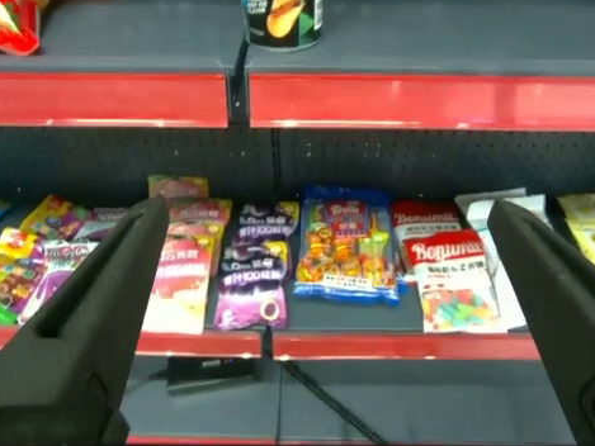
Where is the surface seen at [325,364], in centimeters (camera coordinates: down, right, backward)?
(31.8, 6.3, -92.2)

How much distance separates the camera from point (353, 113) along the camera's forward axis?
314 mm

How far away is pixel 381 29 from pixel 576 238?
543 mm

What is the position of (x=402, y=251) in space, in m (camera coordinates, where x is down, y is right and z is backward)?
(0.046, 0.168, -0.657)

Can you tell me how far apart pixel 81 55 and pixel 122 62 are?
42 mm

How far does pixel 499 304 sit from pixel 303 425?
0.469 m

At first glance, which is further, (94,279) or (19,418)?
(94,279)

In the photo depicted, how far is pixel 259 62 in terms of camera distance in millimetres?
315

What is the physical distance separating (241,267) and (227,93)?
1.229 feet

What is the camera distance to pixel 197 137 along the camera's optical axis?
71.0cm

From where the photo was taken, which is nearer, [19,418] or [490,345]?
[19,418]

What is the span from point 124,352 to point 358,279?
544 mm

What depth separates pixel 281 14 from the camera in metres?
0.314

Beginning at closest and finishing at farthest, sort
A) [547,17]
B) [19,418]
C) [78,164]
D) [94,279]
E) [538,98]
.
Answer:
[19,418], [94,279], [538,98], [547,17], [78,164]

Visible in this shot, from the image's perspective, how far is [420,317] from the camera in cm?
60.7

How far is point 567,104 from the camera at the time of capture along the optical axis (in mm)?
309

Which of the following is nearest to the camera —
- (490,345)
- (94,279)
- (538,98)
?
(94,279)

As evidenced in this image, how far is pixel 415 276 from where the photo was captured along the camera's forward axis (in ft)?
2.085

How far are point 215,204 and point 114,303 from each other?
659 mm

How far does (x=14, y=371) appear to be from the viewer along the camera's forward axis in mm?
70

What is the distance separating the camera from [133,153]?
0.733m

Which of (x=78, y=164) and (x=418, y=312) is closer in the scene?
(x=418, y=312)

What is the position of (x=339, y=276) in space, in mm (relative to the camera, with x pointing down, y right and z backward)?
(82, 63, -619)
